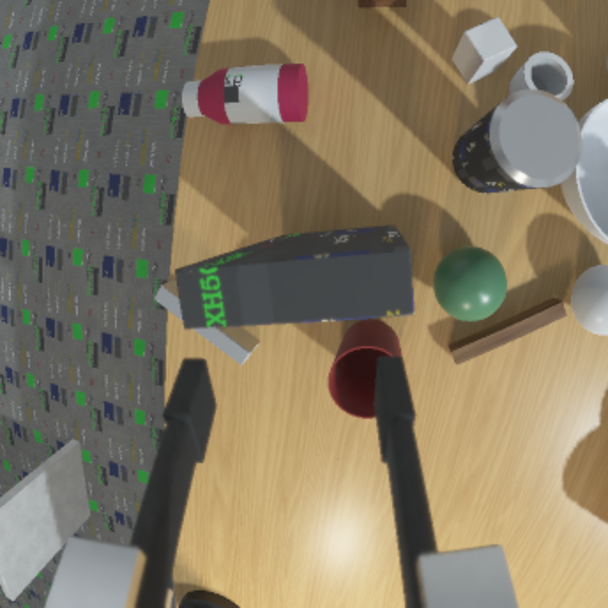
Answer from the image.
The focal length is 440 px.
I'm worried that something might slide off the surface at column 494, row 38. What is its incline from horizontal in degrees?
0

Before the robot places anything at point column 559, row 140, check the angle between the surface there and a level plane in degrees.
0

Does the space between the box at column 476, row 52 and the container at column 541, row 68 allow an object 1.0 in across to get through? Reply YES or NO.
NO

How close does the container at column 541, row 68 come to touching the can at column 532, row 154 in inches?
1.1

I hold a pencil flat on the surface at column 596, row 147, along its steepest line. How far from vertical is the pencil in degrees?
90

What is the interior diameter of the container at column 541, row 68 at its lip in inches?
1.2

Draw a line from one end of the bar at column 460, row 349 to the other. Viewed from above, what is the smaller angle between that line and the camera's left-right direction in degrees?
26

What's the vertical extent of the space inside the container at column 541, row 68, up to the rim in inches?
1.6

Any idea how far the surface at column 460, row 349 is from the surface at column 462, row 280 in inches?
2.8

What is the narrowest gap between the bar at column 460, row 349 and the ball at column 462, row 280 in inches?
0.8

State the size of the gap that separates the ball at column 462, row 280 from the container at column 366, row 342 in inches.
1.7

